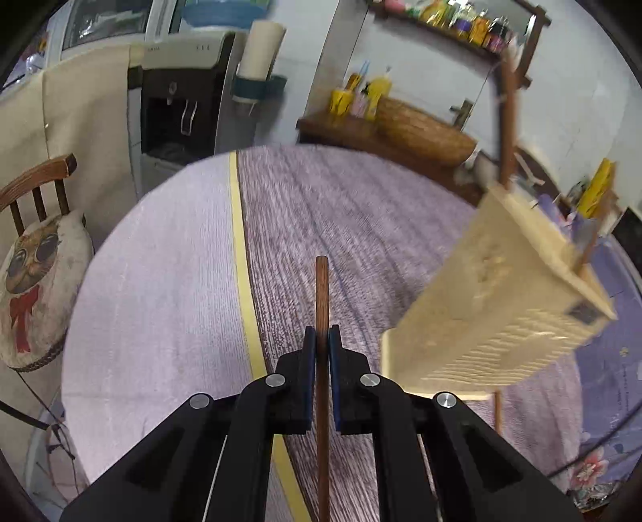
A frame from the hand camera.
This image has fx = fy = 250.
the surface at [296, 189] behind the surface at [163, 406] (depth): 20.7 cm
the surface at [167, 275] distance from viewpoint: 18.2 cm
closer: the surface at [407, 123] or the surface at [227, 323]: the surface at [227, 323]
the surface at [376, 302] distance from lens: 22.9 cm
the surface at [238, 300] z distance from camera: 19.0 cm
distance from the surface at [227, 323] to the surface at [163, 406]: 8.1 cm
